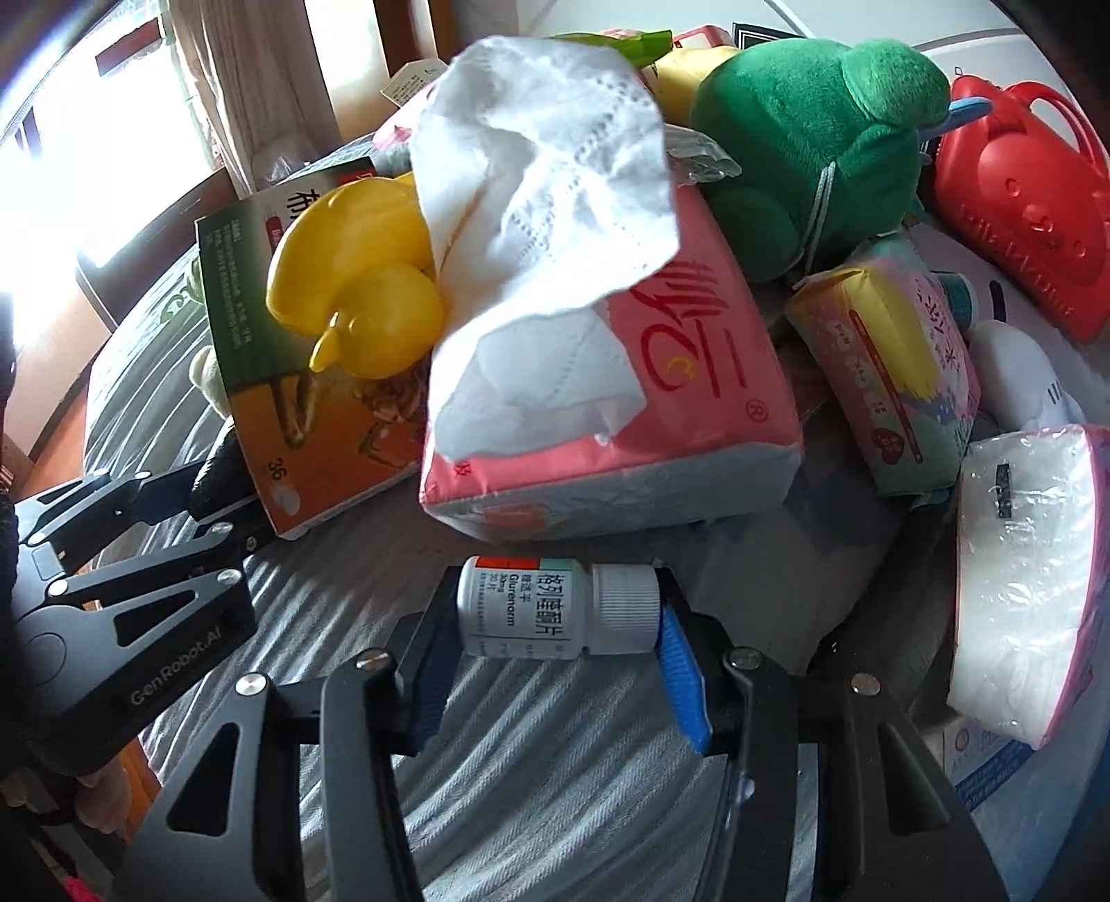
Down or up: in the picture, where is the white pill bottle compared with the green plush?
down
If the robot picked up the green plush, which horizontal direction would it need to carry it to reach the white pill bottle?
left
